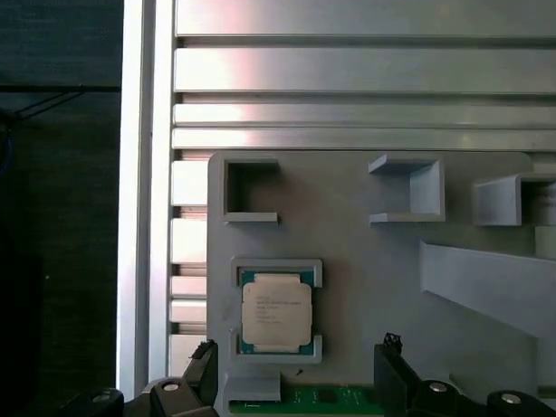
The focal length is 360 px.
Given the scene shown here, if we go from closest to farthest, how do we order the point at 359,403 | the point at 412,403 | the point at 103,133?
the point at 412,403
the point at 359,403
the point at 103,133

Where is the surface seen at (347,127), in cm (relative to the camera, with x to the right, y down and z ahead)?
(4.8, -5.6, 24.8)

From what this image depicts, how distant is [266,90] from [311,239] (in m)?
0.108

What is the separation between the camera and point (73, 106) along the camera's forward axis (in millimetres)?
1115

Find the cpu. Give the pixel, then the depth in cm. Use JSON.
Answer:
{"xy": [275, 312], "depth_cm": 22.2}

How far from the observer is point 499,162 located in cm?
24.0

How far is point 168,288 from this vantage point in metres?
0.246

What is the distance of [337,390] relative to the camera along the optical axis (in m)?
0.230

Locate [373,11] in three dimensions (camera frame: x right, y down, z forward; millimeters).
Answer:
(67, -138, 250)

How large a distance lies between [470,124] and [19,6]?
1.442 meters

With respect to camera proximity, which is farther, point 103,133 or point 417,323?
point 103,133

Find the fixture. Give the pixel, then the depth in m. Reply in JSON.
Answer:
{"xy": [375, 262], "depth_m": 0.238}

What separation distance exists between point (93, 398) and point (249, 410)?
13.3 cm

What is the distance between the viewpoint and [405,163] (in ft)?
0.668

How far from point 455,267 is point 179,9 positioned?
9.72 inches

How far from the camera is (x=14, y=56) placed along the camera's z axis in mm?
1136

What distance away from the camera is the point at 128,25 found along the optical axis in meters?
0.252

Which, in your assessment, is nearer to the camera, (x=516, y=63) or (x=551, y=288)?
(x=551, y=288)

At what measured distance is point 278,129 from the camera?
0.816 ft

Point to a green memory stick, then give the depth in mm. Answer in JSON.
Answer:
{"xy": [325, 402], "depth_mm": 217}
